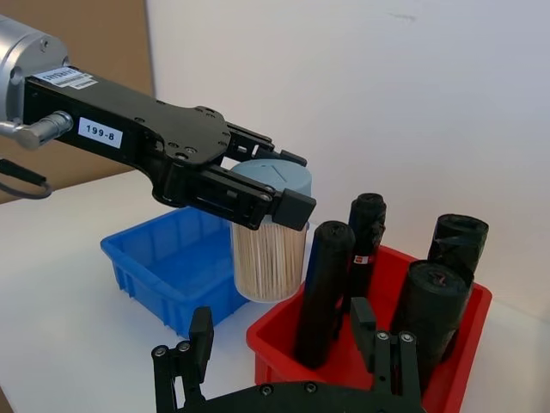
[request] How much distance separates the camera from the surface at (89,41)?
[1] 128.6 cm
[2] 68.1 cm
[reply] 2
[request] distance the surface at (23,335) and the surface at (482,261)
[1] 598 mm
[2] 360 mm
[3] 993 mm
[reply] 1
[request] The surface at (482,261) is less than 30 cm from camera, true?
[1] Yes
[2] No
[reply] 2
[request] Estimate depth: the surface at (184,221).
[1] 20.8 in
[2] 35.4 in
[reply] 1
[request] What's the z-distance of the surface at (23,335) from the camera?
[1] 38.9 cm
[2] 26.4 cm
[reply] 1
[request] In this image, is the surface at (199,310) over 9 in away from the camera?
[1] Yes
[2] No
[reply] 2
